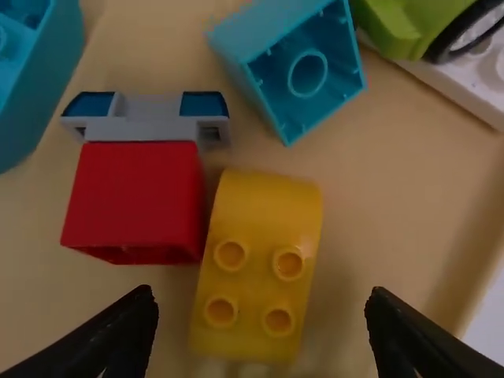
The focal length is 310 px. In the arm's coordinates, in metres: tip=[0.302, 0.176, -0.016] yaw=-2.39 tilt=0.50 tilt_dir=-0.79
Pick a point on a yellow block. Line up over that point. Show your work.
Yellow block: at (256, 267)
Where the gripper would land: (260, 303)
Gap right in the image ≈ -0.001 m
Gap up in the image ≈ 0.012 m
Image right, in the arm's axes = (cos(yaw), sin(yaw)) = (cos(-2.39), sin(-2.39)) = (-0.731, -0.683)
Image up, in the arm's axes = (-sin(yaw), cos(yaw)) = (0.683, -0.731)
Move = gap right * image right + gap up * image up = -0.001 * (-0.731, -0.683) + 0.012 * (0.683, -0.731) = (0.009, -0.008) m
New position = tip + move = (0.302, 0.176) + (0.009, -0.008) = (0.311, 0.168) m
Length of the move = sqrt(0.009^2 + (-0.008)^2) = 0.012 m
Lined up already (within 0.02 m)? 0.012 < 0.02, so yes
